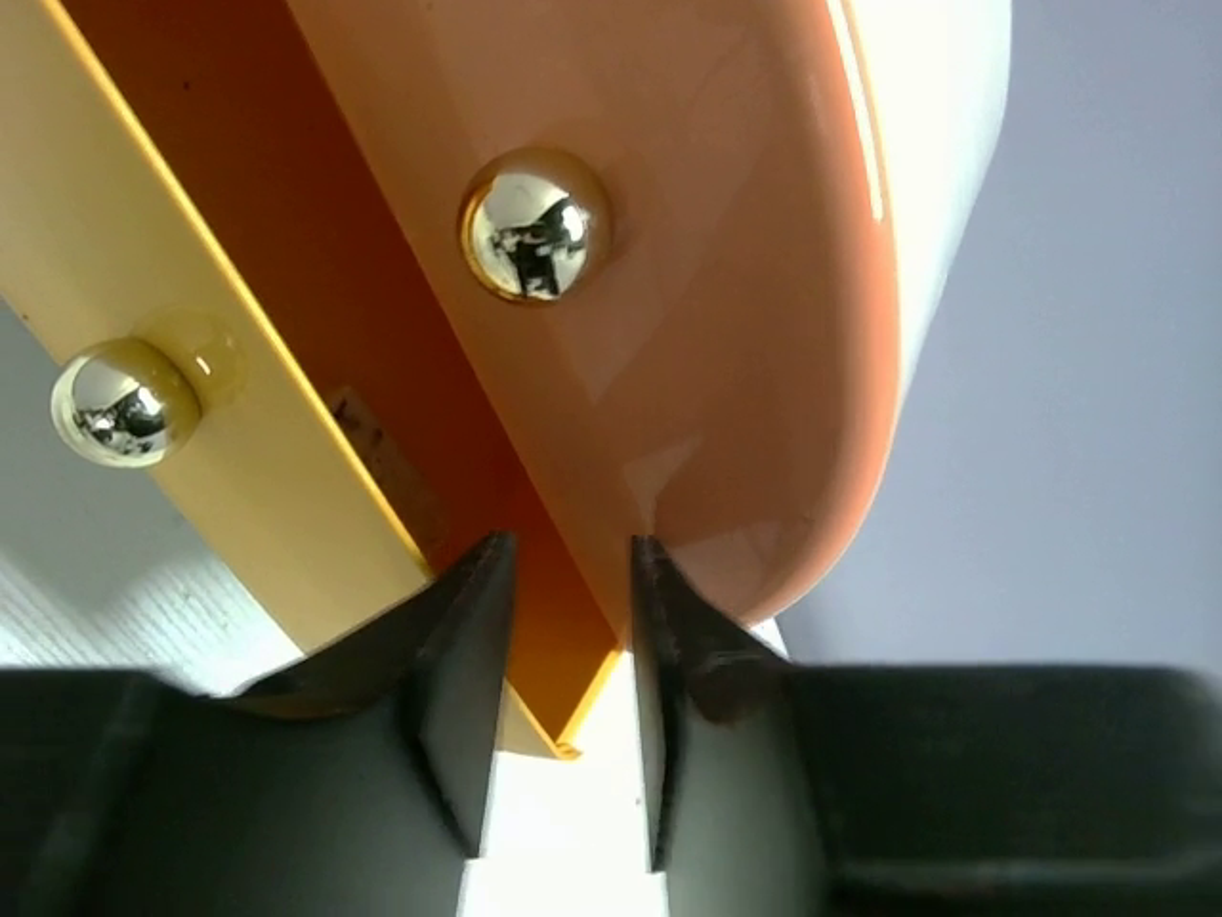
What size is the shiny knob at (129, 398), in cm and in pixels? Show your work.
Physical size ≈ 2.2 cm
Edges: (77, 451), (169, 359)
Size in pixels = √((169 − 77)² + (451 − 359)²) = 130 px
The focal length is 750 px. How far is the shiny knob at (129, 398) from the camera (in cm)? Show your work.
Distance from the camera = focal length × physical size ÷ size in pixels = 750 × 2.2 ÷ 130 = 12.7 cm
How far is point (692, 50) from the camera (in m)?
0.094
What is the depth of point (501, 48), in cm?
10.2
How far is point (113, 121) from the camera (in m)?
0.101
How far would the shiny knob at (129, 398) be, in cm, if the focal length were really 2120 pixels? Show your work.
Distance from the camera = focal length × physical size ÷ size in pixels = 2120 × 2.2 ÷ 130 = 35.9 cm
